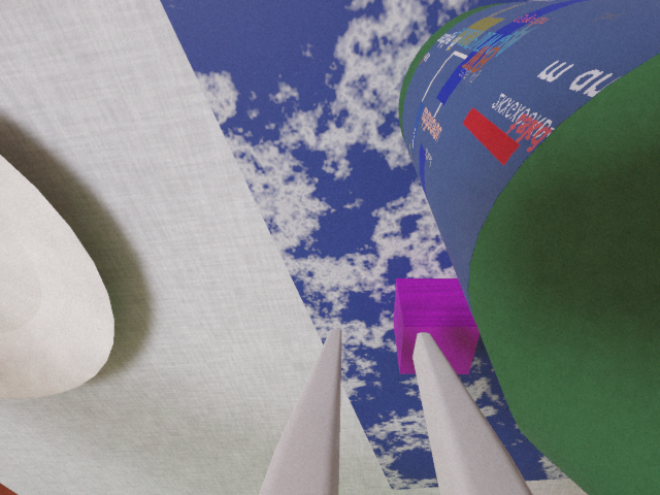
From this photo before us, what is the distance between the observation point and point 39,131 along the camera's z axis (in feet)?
0.512

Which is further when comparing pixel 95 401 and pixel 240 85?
pixel 95 401

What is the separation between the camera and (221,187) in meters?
0.167

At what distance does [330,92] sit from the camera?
0.138 m

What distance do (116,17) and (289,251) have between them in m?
0.119

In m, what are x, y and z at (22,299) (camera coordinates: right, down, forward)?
(-0.190, 0.032, 0.213)

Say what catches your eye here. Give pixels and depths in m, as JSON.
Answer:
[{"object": "cube", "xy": [435, 317], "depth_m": 0.164}, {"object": "bottle", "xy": [554, 217], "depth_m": 0.036}]

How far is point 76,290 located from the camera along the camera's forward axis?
0.631ft

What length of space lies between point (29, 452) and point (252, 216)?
0.376 m

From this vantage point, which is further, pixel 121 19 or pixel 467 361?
pixel 467 361

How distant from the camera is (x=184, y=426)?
0.296 metres

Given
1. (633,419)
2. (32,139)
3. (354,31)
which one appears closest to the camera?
(633,419)

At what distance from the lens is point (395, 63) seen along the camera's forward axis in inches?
5.14

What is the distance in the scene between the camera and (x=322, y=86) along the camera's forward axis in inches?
5.37

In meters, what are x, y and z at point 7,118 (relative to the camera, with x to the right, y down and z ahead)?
(-0.143, -0.057, 0.153)

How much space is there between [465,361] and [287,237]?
0.357 ft

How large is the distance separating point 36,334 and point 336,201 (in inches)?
8.66

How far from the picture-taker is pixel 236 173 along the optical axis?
0.532ft
